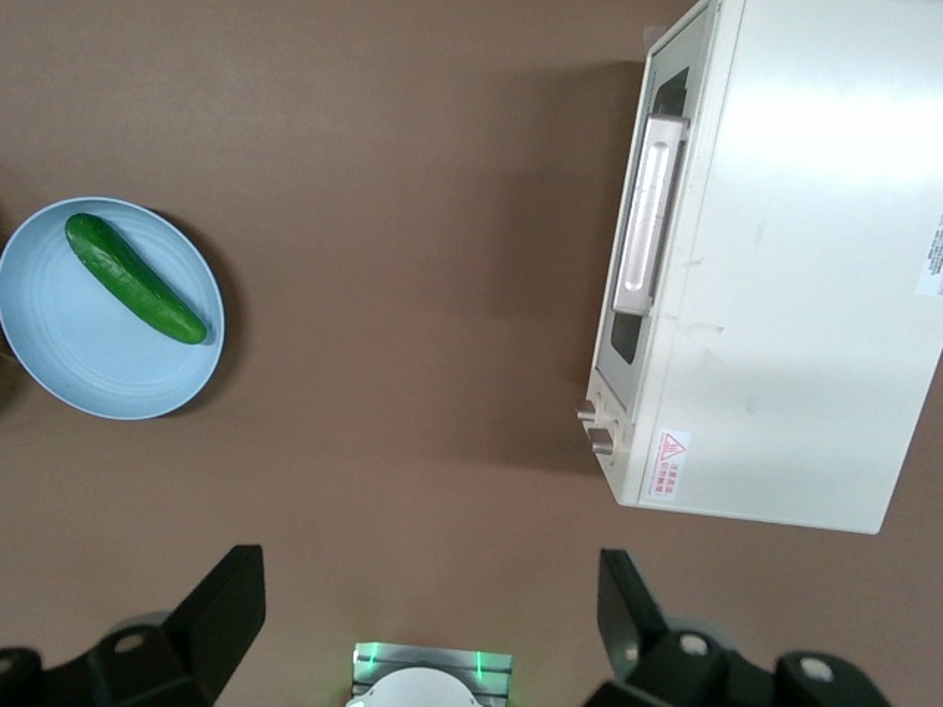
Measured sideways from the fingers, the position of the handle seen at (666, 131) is 5 inches to the right.
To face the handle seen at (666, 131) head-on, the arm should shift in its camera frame up.
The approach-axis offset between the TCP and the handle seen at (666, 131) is 9 inches.
